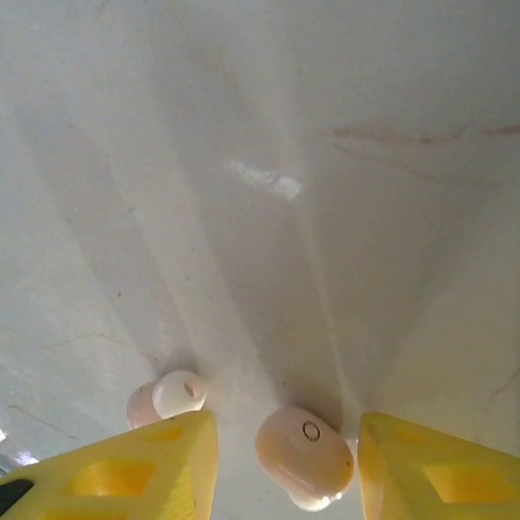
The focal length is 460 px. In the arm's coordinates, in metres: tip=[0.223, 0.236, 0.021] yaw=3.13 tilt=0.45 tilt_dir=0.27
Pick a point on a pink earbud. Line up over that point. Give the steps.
Pink earbud: at (306, 457)
Going straight down, the gripper lands at: (288, 433)
Gap right in the picture ≈ 0.006 m
Gap up in the picture ≈ 0.003 m
Picture right, in the arm's axes = (cos(yaw), sin(yaw)) = (cos(3.13), sin(3.13)) = (-1.000, 0.012)
Picture up, in the arm's axes = (-sin(yaw), cos(yaw)) = (-0.012, -1.000)
Move = gap right × picture right + gap up × picture up = 0.006 × (-1.000, 0.012) + 0.003 × (-0.012, -1.000) = (-0.006, -0.003) m
Goal = tip + move = (0.223, 0.236) + (-0.006, -0.003) = (0.217, 0.233) m
Length of the move = √((-0.006)² + (-0.003)²) = 0.007 m
Lined up to begin with (within 0.02 m)? 0.007 < 0.02, so yes
